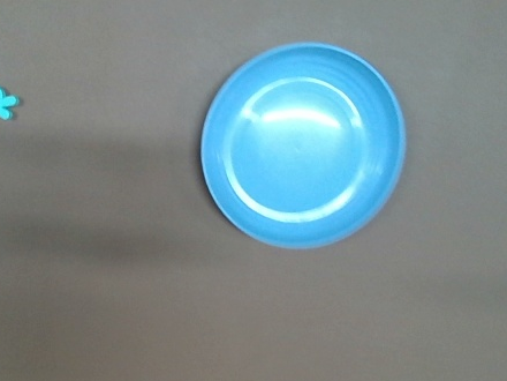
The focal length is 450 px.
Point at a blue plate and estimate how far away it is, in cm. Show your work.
Pixel: (304, 136)
Edge pixels: (303, 44), (303, 247)
Size in the image = 247 - 44 = 203 px
Real size ≈ 19.6 cm
Depth = focal length × real size / size in the image = 450 × 19.6 / 203 = 43.4 cm
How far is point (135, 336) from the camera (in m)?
0.52
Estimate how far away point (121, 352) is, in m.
0.53
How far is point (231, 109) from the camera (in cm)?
43.5
